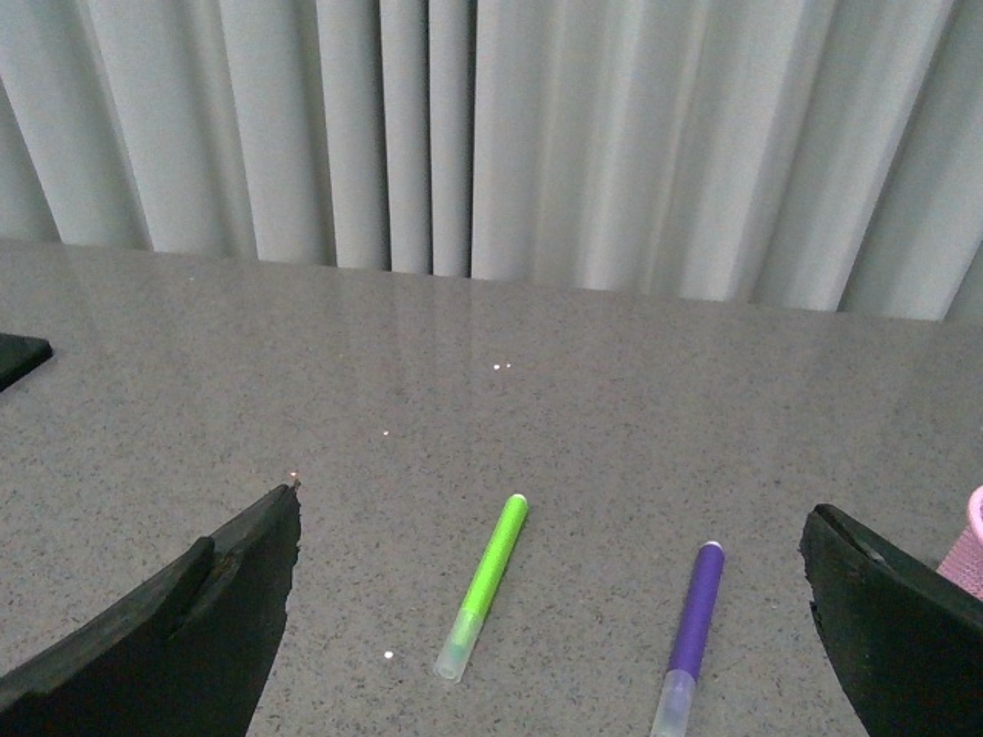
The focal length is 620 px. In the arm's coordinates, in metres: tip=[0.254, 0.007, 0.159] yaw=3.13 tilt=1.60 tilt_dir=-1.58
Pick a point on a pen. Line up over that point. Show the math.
Pen: pixel (452, 660)
Spot straight below the gripper: below the picture
Gap right in the picture ≈ -0.026 m
Gap up in the picture ≈ 0.132 m
Picture right, in the arm's axes = (cos(yaw), sin(yaw)) = (cos(3.13), sin(3.13)) = (-1.000, 0.012)
Picture up, in the arm's axes = (-sin(yaw), cos(yaw)) = (-0.012, -1.000)
Move = gap right * picture right + gap up * picture up = -0.026 * (-1.000, 0.012) + 0.132 * (-0.012, -1.000) = (0.024, -0.132) m
New position = tip + move = (0.254, 0.007) + (0.024, -0.132) = (0.278, -0.125) m
Length of the move = sqrt(0.024^2 + (-0.132)^2) = 0.134 m
Lined up already (within 0.02 m)? 0.134 >= 0.02, so no
